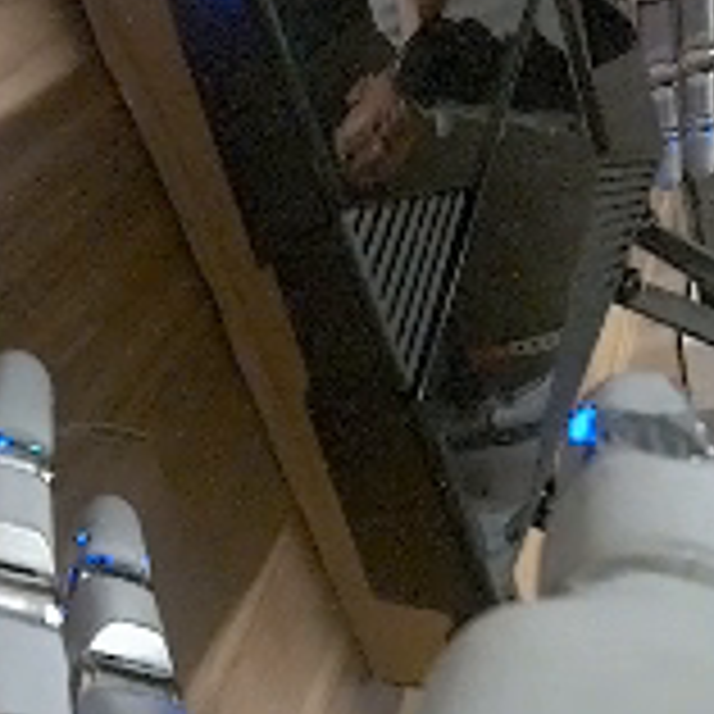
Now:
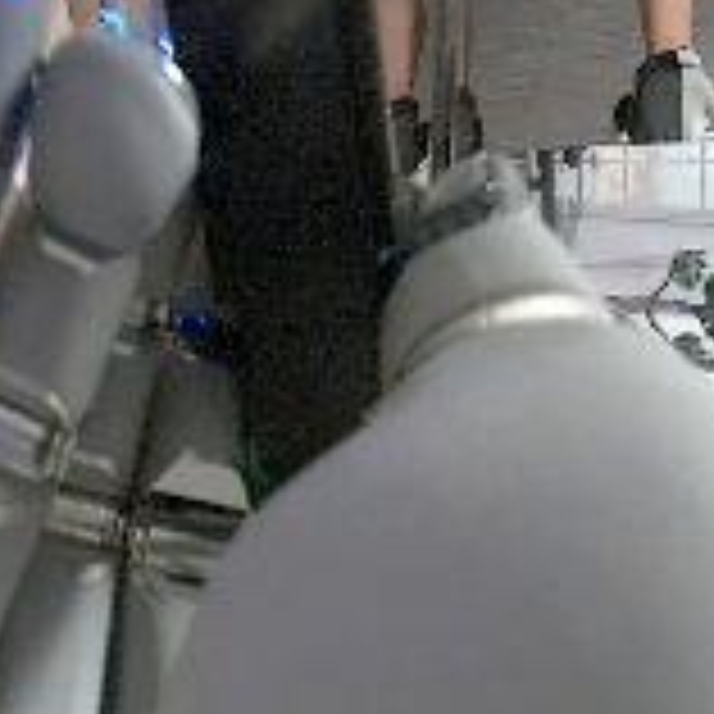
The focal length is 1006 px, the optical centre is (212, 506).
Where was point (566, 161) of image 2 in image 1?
out of view
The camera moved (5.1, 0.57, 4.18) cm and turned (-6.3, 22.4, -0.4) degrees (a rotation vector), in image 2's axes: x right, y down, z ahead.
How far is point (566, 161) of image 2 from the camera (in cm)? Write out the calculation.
Match in image 1: out of view, so can't triangulate
Estimated depth ≈ 111.4 cm
